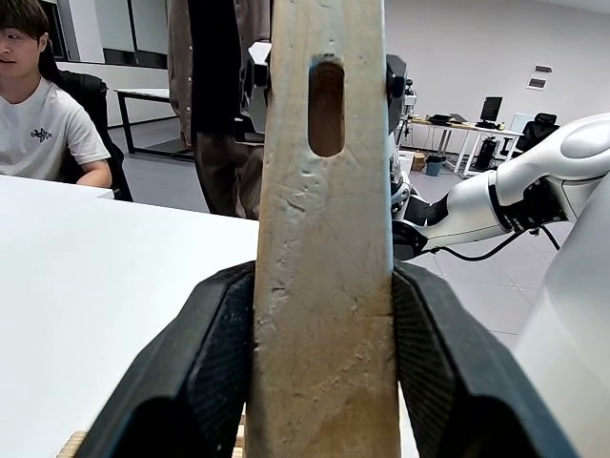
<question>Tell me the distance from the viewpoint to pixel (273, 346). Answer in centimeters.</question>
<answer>8 cm</answer>
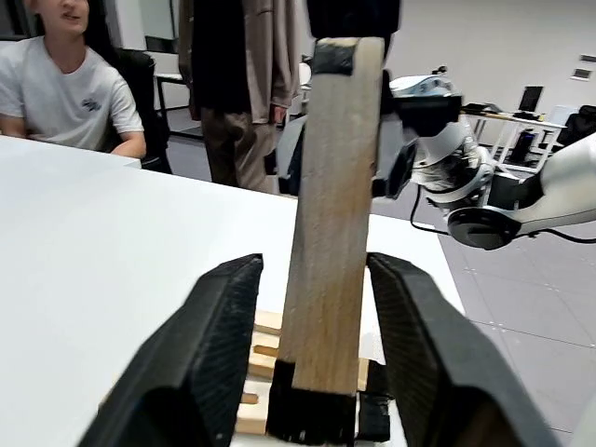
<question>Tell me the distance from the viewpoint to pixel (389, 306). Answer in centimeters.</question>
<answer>8 cm</answer>
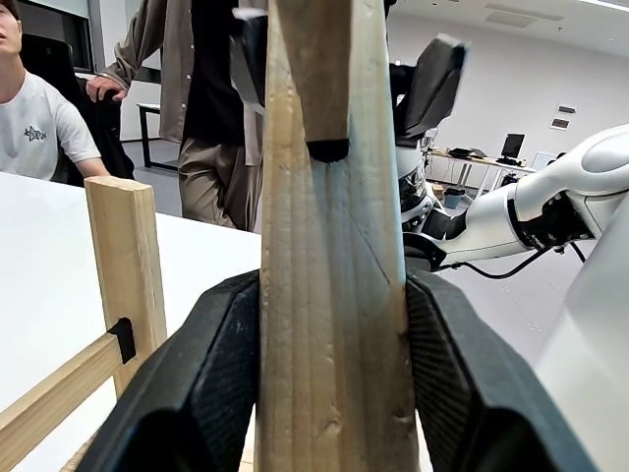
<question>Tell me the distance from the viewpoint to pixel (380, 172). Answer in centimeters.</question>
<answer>9 cm</answer>
